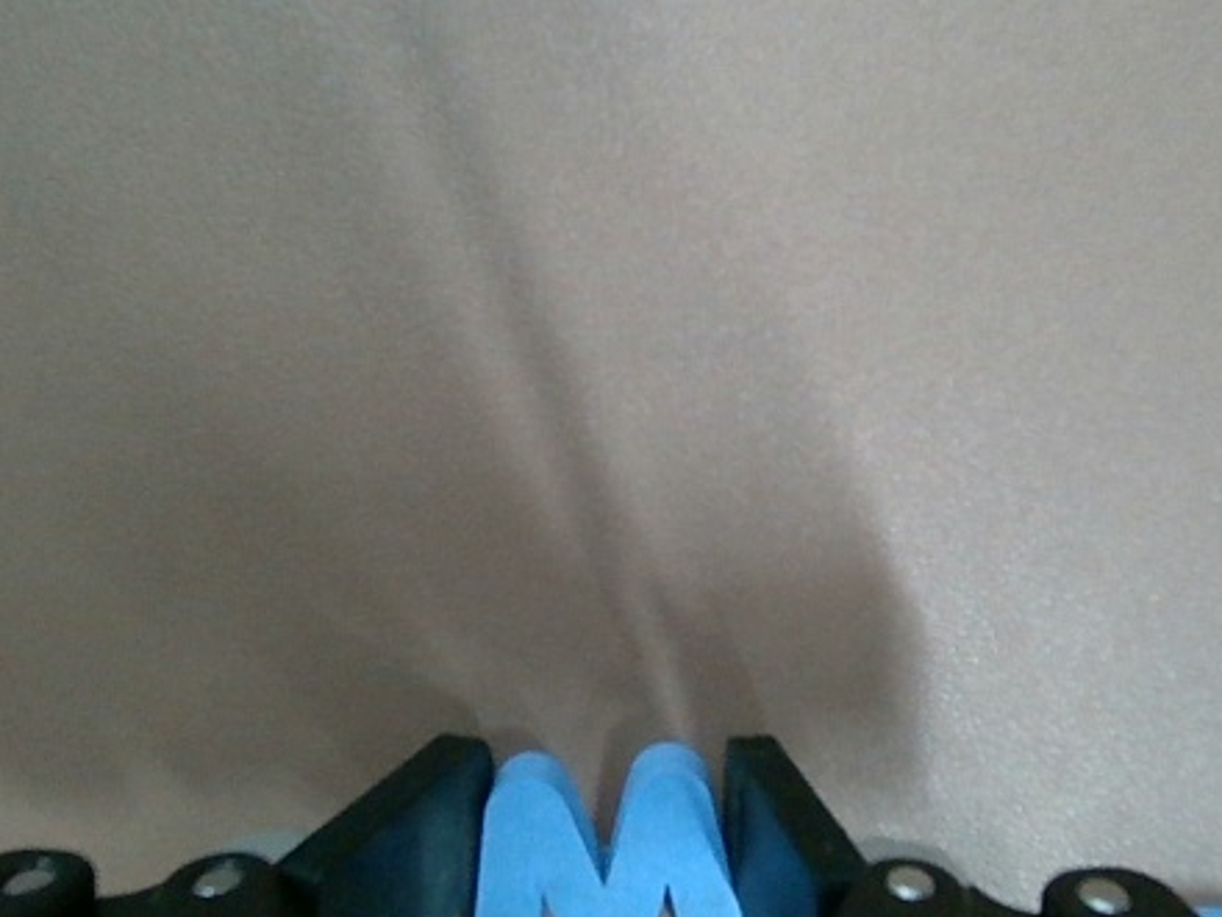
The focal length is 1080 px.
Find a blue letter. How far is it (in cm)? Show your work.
Location: (540, 846)
Edge pixels: (477, 878), (724, 859)
Span in pixels = sqrt((724 - 477)^2 + (878 - 859)^2) = 248 px
True span ≈ 3.2 cm
Distance from the camera = focal length * true span / span in pixels = 1080 * 3.2 / 248 = 13.9 cm
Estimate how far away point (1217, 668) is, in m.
0.15
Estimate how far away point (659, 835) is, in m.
0.14
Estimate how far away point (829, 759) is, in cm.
15.1
